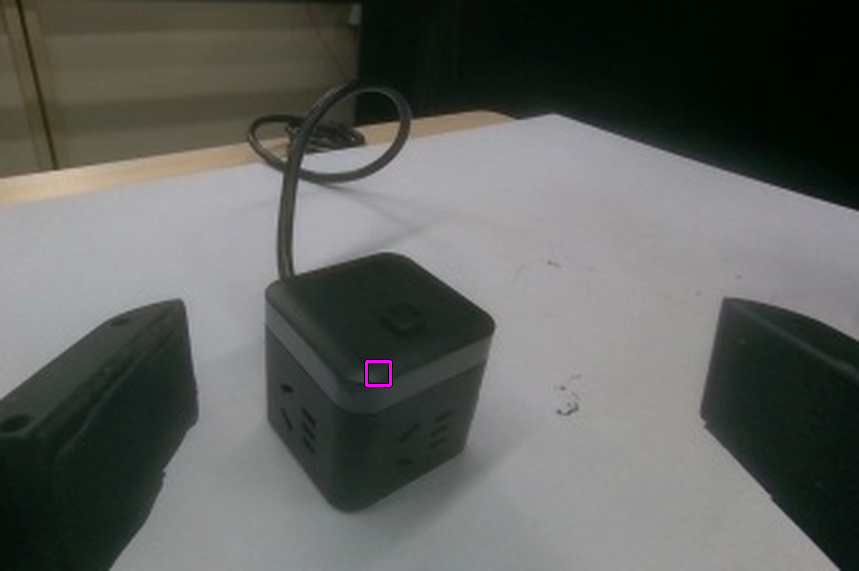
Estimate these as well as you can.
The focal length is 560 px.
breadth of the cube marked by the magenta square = 72 millimetres.
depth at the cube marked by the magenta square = 154 millimetres.
